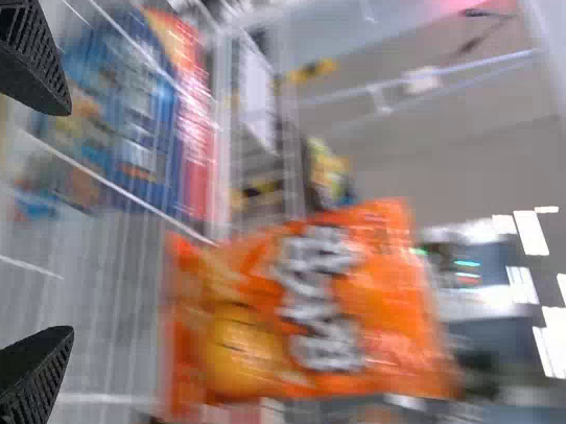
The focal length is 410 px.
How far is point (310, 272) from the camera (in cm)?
33.7
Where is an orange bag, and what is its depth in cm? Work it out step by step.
Position in the image: (311, 307)
Endpoints: (297, 223), (310, 396)
Span in the image = sqrt((310 - 297)^2 + (396 - 223)^2) = 173 px
Real span ≈ 14.3 cm
Depth = focal length * real span / span in the image = 410 * 14.3 / 173 = 33.9 cm
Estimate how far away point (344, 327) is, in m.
0.316
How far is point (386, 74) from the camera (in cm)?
191.7
